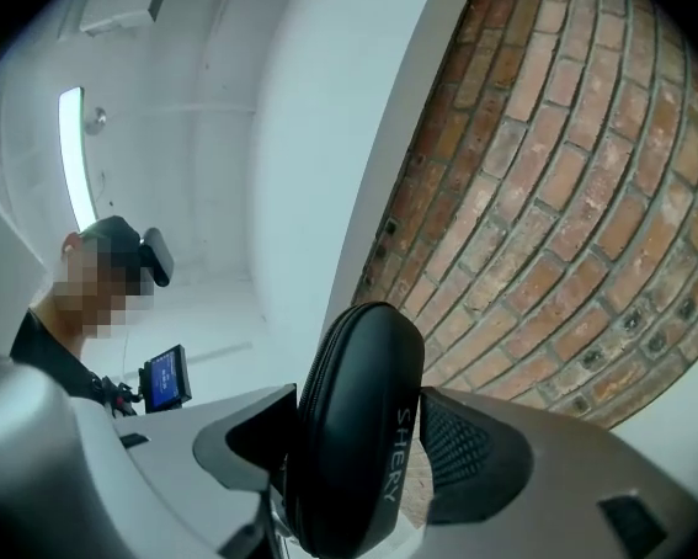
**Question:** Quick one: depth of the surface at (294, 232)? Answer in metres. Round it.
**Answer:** approximately 0.69 m

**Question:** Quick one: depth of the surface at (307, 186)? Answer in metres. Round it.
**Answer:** approximately 0.55 m

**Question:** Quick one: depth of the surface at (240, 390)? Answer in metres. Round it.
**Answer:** approximately 1.19 m

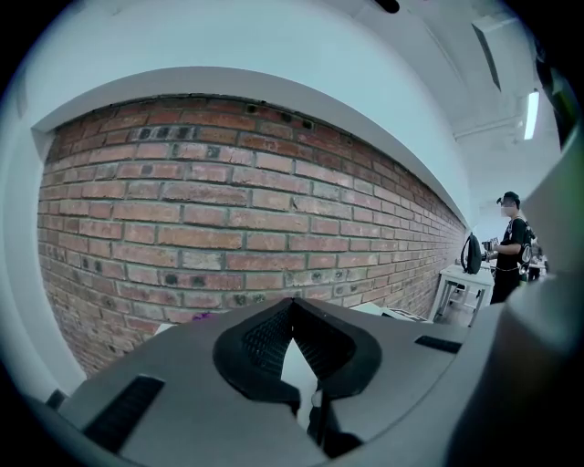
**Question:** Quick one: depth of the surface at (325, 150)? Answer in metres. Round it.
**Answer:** approximately 0.43 m

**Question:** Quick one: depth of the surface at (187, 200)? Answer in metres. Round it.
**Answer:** approximately 0.30 m

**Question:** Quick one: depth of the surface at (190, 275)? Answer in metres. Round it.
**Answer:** approximately 0.31 m

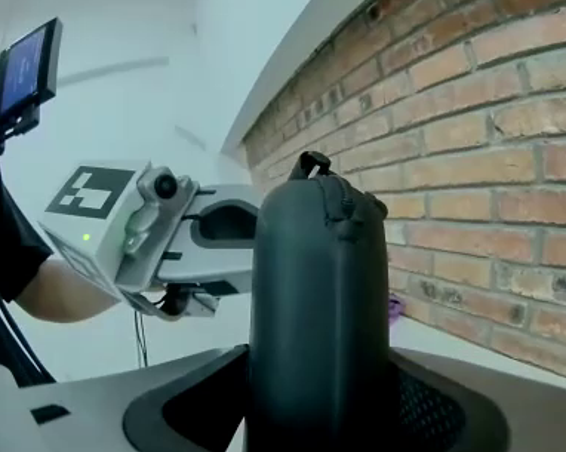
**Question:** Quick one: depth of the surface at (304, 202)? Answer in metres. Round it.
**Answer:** approximately 0.09 m

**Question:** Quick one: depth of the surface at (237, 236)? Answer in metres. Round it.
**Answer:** approximately 0.18 m

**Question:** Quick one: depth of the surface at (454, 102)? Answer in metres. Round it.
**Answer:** approximately 0.27 m

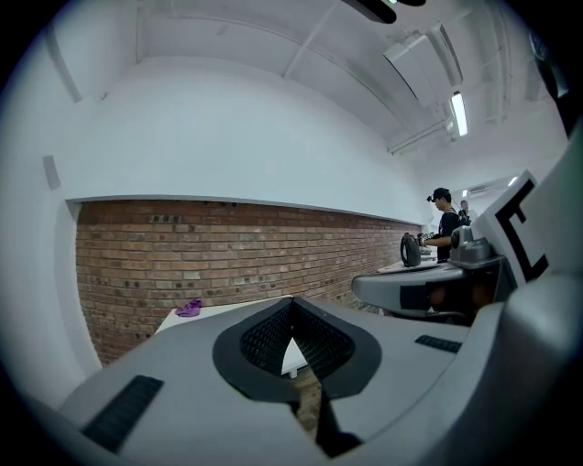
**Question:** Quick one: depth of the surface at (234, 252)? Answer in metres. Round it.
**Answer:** approximately 0.87 m

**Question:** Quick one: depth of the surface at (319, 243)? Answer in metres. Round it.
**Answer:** approximately 1.21 m

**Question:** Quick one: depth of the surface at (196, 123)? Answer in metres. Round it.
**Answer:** approximately 0.68 m

